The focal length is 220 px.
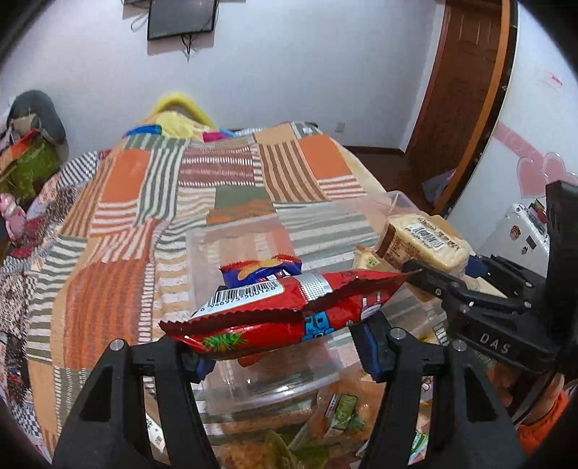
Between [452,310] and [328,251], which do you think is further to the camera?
[328,251]

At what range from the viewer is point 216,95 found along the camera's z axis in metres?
1.169

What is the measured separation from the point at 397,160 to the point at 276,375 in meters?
2.305

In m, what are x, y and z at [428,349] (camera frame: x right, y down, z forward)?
(0.054, 0.045, 0.065)

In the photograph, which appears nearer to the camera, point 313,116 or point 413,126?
point 313,116

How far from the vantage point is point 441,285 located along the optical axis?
11.7cm

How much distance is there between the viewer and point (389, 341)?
0.234 ft

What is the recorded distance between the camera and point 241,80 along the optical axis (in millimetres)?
1149

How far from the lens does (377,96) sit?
153.7cm

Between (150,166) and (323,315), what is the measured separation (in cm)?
57.4

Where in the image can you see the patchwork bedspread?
[119,202]

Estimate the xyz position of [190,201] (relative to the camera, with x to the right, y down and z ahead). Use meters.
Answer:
(-0.204, -0.065, 0.421)

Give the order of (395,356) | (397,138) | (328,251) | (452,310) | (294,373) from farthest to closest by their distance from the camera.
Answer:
1. (397,138)
2. (328,251)
3. (294,373)
4. (452,310)
5. (395,356)

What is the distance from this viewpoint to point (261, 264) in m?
0.180

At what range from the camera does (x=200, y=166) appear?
1.556 feet

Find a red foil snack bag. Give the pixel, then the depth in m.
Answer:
[289, 307], 0.074 m

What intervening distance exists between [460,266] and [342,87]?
5.675ft

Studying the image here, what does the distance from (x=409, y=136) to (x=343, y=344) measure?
7.667 ft

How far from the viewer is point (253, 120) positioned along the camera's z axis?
1395 mm
